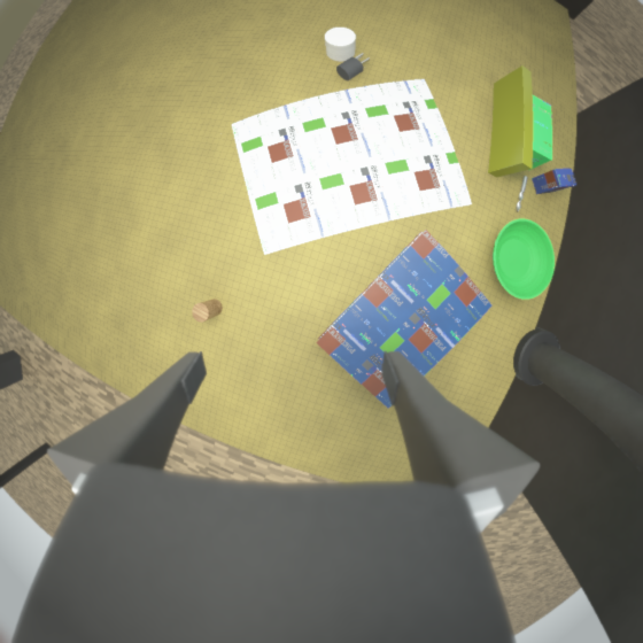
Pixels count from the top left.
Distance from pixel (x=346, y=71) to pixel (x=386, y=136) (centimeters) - 11.3 centimeters
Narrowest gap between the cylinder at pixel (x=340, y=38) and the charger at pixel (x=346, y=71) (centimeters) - 1.1 centimeters
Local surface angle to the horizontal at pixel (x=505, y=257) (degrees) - 1°
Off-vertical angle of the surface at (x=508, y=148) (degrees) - 12°
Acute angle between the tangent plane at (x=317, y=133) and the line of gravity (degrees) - 90°
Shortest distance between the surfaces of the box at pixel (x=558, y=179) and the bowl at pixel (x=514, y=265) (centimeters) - 6.0 centimeters
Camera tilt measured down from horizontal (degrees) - 78°
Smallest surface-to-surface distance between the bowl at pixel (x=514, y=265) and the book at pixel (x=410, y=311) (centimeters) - 2.9 centimeters
